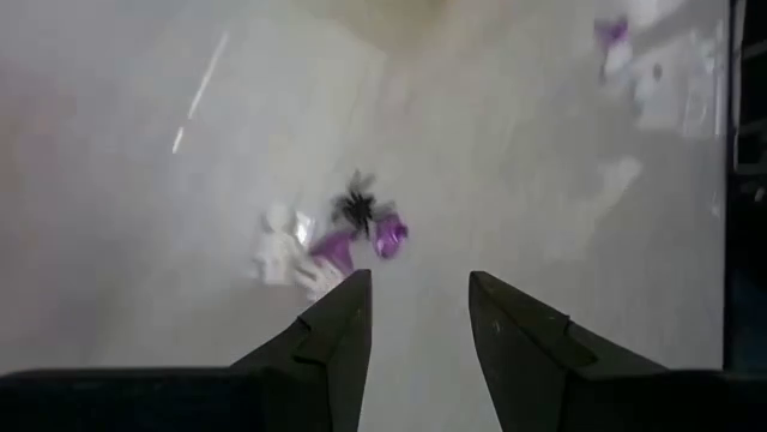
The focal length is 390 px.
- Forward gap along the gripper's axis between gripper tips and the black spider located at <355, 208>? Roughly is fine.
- To be level with the black spider located at <355, 208>, the gripper must still advance 9 centimetres.
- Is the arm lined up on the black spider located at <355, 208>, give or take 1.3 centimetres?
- No.
